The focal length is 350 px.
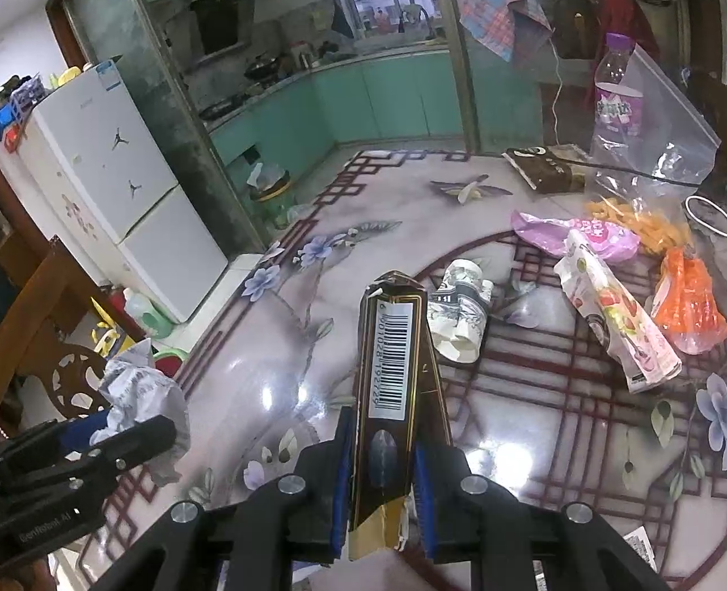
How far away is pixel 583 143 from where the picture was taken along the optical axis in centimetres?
83.3

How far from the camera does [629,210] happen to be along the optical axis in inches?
12.67

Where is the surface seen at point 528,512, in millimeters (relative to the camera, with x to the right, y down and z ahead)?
(37, 48, 60)

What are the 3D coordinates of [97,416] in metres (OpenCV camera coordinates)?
(-0.165, 0.068, 0.158)

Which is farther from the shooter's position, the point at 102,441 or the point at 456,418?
the point at 456,418

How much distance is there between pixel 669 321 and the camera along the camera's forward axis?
0.235 m

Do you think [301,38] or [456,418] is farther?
[301,38]

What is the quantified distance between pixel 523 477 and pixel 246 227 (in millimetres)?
1969

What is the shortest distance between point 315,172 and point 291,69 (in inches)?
39.75

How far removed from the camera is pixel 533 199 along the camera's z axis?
0.451 metres

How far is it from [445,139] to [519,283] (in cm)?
242.4

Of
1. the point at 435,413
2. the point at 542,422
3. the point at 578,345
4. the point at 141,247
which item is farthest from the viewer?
the point at 141,247

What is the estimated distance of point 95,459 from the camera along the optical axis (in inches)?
4.06

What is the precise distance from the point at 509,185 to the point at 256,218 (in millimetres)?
1692

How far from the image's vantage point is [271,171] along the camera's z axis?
1.987 m

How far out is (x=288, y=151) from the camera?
2.347 m

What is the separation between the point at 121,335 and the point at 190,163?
106.0cm

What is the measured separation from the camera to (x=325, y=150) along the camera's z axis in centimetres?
275.2

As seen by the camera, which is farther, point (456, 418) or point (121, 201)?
point (121, 201)

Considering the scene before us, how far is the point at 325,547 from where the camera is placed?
0.059 meters

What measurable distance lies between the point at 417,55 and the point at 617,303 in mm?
2463

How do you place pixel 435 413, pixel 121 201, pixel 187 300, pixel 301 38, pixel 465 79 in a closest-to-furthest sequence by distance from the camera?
1. pixel 435 413
2. pixel 465 79
3. pixel 121 201
4. pixel 187 300
5. pixel 301 38

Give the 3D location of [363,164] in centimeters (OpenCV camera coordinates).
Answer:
(-0.1, -26.1, 65.8)
